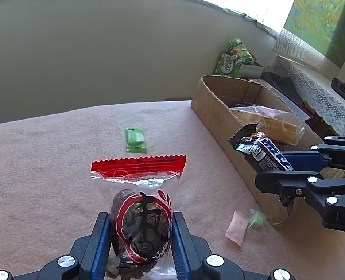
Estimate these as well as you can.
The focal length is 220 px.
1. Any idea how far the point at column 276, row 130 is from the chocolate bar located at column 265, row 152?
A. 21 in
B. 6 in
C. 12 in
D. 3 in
B
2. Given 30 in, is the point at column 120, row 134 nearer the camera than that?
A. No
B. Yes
B
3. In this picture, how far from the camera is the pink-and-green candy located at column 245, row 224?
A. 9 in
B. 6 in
A
